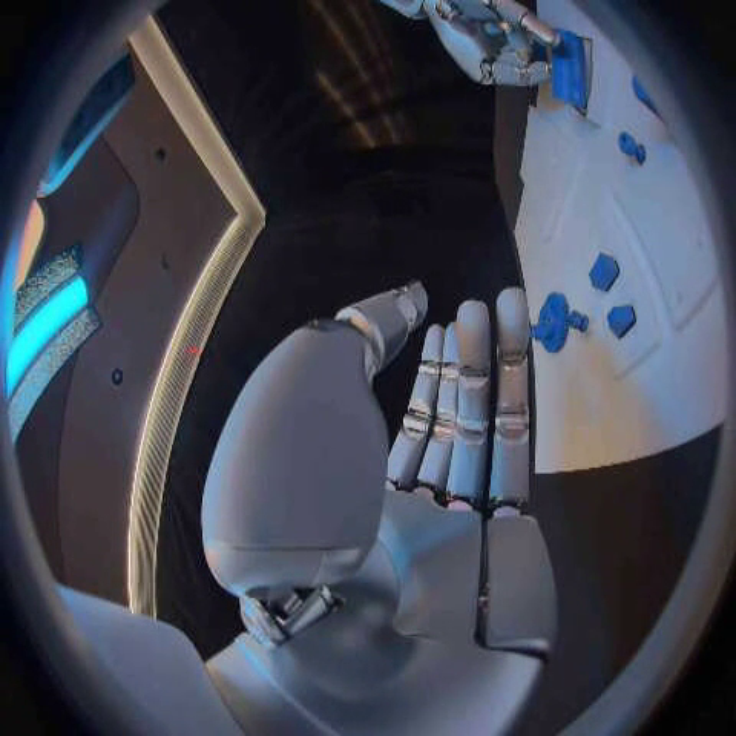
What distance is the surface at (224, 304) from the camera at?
55.4 inches
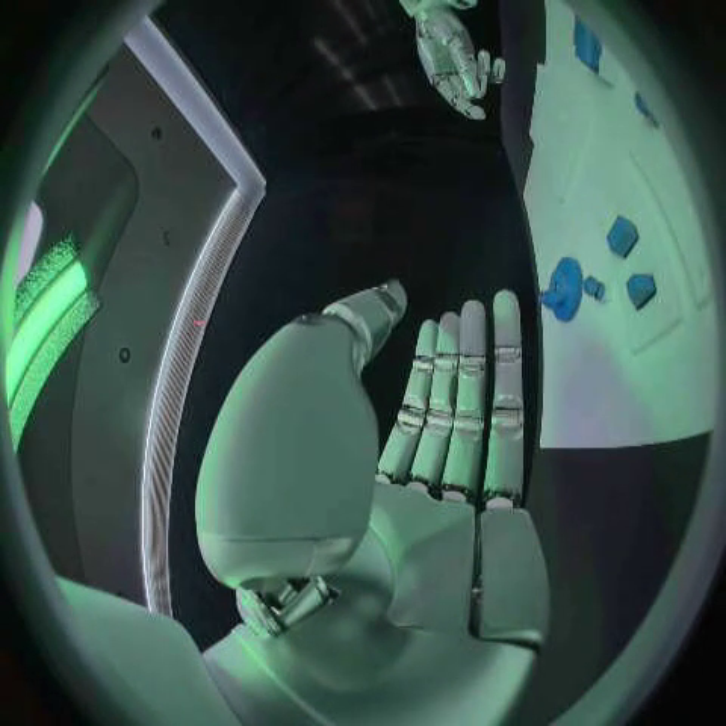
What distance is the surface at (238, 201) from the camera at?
52.5 inches
